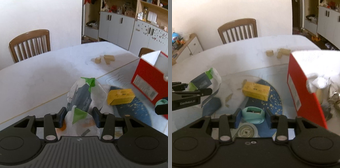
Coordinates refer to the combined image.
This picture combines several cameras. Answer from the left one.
1. Is the spot at pixel <74, 92> set back farther from the camera than the white table seen at <28, 80>? (yes/no)
no
2. checking depth order, the yellow box seen at <121, 96> or the wooden chair seen at <30, 43> nearer the camera? Answer in a sentence.
The nearer one is the yellow box.
3. How far away from the viewer does the spot at pixel <32, 106> sit? Tell me briefly.
Somewhere near 0.241 m.
4. Judge whether the spot at pixel <14, 52> lies more than 2 m away from the camera. (yes/no)
no
5. How far away does the spot at pixel <93, 9> sit from the point where this was shot? Answer in a sentence.
It's roughly 2.417 m from the lens.
6. What depth does the camera see the spot at pixel <112, 23> at? Tell me briefly.
Looks like 1.951 m.
